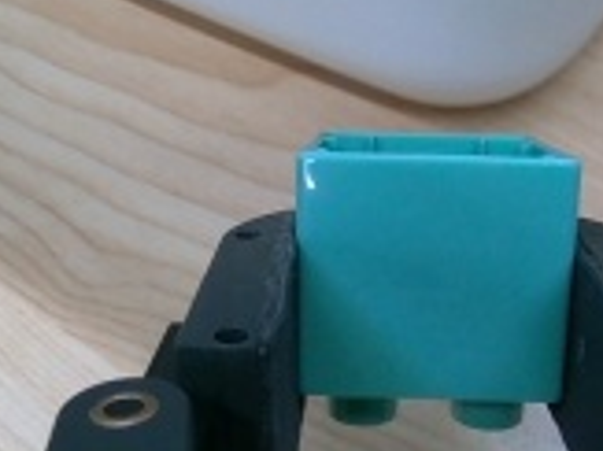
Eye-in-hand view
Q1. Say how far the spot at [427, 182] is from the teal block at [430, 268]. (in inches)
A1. approximately 0.4 inches

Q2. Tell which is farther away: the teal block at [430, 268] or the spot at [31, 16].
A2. the spot at [31, 16]

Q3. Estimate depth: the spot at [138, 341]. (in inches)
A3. approximately 6.5 inches

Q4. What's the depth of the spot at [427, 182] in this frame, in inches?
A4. approximately 3.7 inches

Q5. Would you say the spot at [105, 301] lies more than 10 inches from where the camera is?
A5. no

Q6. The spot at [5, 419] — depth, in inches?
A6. approximately 6.2 inches

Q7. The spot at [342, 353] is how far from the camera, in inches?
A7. approximately 3.9 inches

